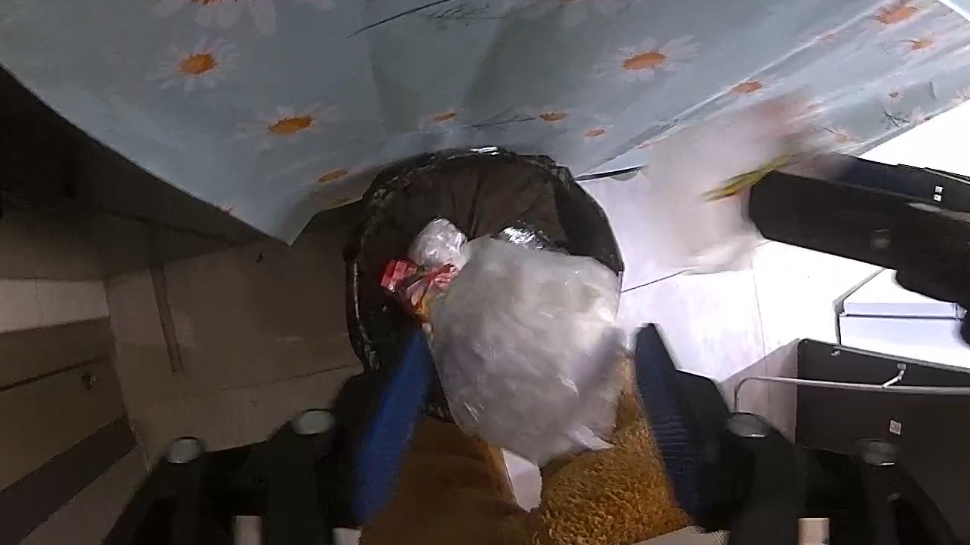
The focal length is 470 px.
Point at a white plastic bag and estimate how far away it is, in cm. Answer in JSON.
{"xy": [525, 335], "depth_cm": 9.5}
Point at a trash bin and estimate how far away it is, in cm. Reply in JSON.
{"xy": [492, 189], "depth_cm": 46.4}
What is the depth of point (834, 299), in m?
1.313
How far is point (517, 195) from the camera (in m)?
0.467
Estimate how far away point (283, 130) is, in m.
0.208
